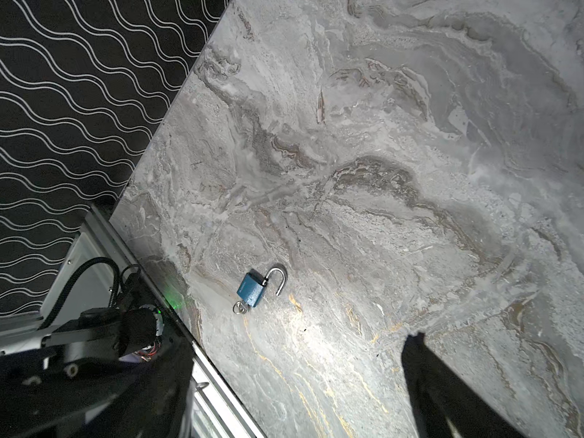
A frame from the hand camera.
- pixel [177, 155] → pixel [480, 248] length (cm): 51
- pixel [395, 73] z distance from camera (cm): 34
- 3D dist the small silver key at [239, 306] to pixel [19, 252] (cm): 48
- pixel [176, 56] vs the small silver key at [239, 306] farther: pixel [176, 56]
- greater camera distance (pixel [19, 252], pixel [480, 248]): pixel [19, 252]
